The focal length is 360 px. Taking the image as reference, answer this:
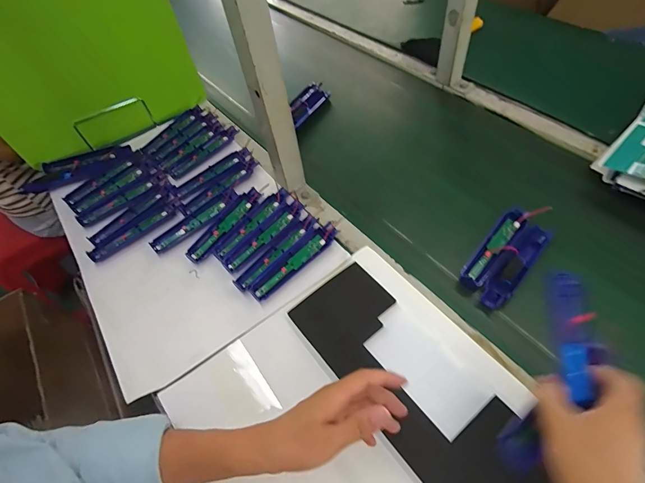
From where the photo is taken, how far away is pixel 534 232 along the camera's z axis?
22.19 inches

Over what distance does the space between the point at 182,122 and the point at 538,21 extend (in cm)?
90.2

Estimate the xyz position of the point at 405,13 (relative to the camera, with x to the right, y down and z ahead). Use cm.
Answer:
(26.3, -72.6, 114.2)

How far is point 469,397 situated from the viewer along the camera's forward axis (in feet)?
1.444

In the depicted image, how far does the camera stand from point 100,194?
0.686 metres

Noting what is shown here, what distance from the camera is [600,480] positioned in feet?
0.894

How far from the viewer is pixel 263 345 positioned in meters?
0.508

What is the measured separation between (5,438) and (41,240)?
36.68 inches

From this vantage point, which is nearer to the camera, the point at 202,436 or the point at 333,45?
the point at 202,436

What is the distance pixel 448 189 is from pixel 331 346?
2.173 ft

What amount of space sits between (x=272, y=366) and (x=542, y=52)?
39.03 inches

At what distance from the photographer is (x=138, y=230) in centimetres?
62.4

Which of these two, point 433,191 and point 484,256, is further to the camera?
point 433,191

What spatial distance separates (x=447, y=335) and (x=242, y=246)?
1.122 feet

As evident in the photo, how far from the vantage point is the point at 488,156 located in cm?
94.7

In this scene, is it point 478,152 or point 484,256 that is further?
point 478,152

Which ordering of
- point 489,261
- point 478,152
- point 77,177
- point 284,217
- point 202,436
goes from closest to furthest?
point 202,436 < point 489,261 < point 284,217 < point 77,177 < point 478,152

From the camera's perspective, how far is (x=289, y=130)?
0.587 metres

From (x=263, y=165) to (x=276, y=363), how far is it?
39.8 centimetres

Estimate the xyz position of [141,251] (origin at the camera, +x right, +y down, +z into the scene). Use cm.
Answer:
(-30.3, 1.6, 60.1)

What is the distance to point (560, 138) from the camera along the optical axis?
0.693 metres

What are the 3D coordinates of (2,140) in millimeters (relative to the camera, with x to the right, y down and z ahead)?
(-700, -221, 785)

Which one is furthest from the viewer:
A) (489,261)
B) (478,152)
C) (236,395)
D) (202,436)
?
(478,152)
